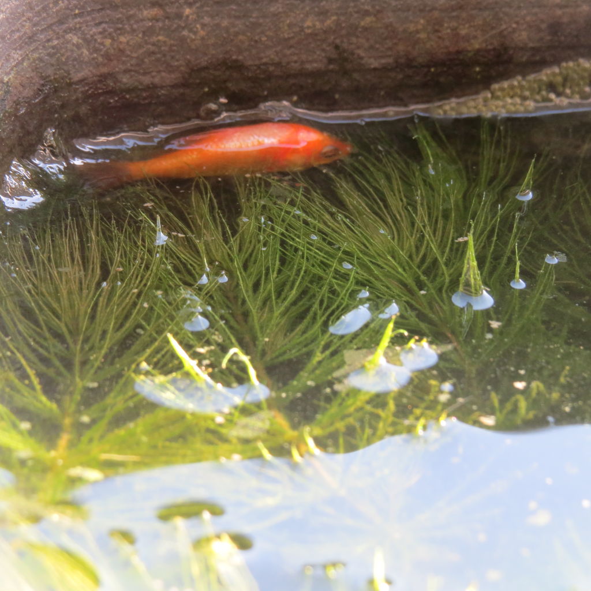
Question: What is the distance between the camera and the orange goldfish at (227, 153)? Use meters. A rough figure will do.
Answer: About 0.32 m

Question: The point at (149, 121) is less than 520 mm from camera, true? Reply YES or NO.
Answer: YES

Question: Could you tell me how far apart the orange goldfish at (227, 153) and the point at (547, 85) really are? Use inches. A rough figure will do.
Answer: About 5 in

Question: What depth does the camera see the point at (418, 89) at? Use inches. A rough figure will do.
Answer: About 13 in

